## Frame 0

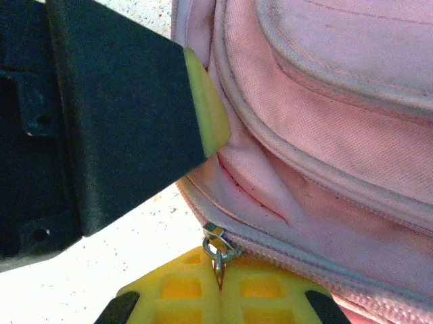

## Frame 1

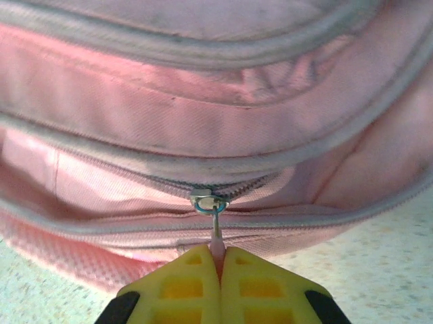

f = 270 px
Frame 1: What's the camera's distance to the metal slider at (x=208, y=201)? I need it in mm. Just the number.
104
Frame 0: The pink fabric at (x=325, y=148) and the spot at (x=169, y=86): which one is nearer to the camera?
spot at (x=169, y=86)
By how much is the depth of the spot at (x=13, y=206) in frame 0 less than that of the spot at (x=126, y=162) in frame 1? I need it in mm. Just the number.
57
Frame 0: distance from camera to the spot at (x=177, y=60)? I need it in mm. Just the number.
80
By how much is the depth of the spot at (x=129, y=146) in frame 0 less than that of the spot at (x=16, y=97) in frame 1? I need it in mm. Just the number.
50
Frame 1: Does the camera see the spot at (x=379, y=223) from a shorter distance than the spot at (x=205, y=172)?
no
